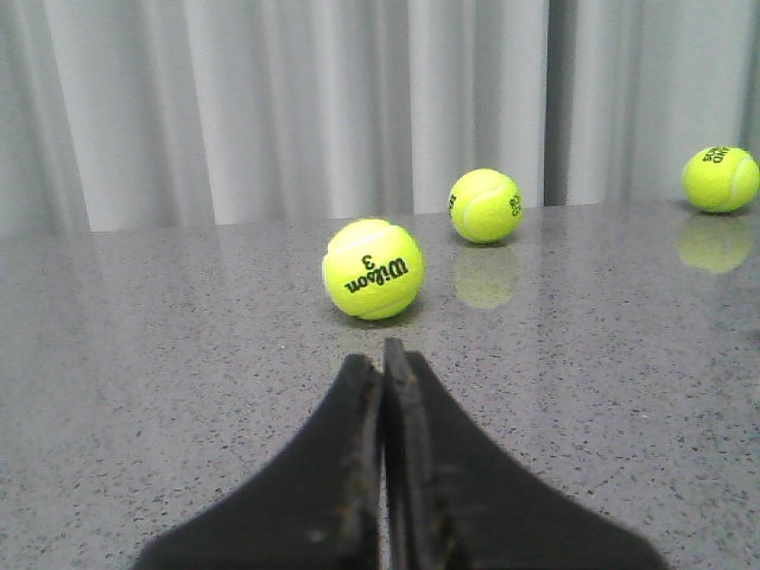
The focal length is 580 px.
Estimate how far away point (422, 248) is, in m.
0.543
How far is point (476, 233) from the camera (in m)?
0.523
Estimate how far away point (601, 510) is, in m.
0.223
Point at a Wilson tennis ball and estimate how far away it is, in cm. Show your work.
Location: (483, 198)
Endpoints: (485, 169), (485, 242)
Size in pixels = 242 − 169 = 73 px
Physical size ≈ 6.7 cm
Distance from the camera = focal length × physical size / size in pixels = 580 × 6.7 / 73 = 53.2 cm
